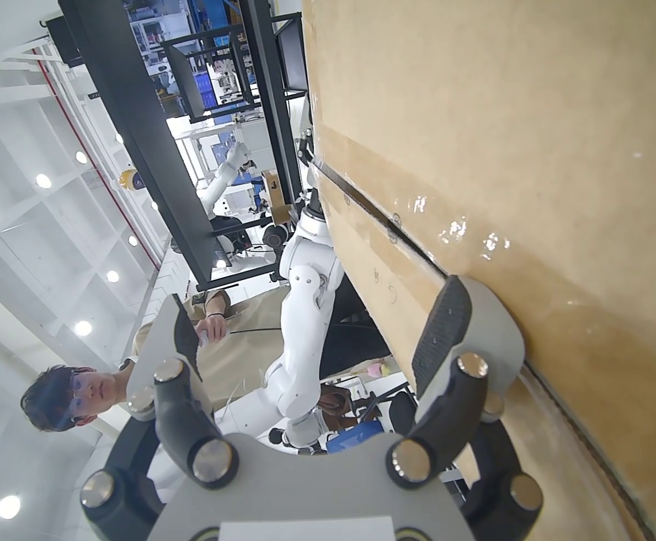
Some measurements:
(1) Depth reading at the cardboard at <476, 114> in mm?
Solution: 76 mm.
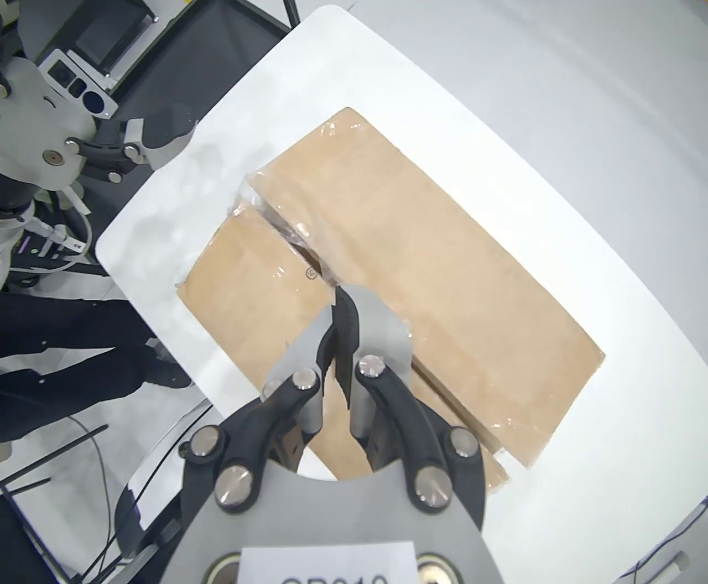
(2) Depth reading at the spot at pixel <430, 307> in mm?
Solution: 224 mm.
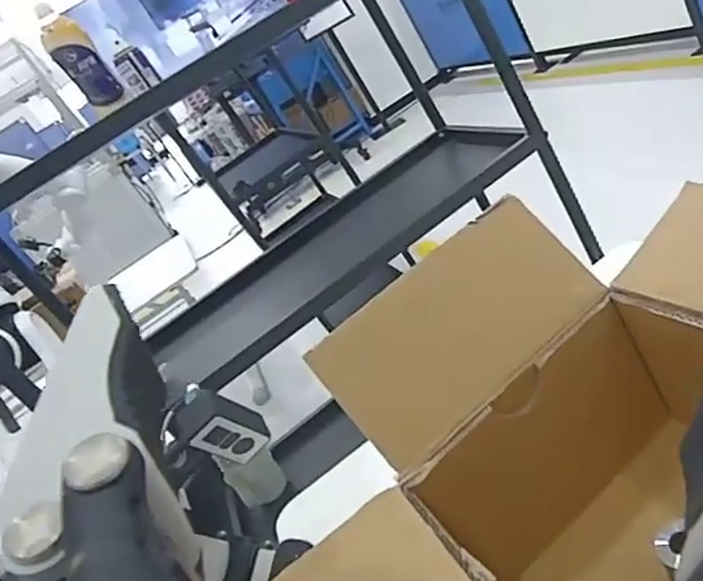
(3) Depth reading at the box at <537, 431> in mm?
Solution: 484 mm.
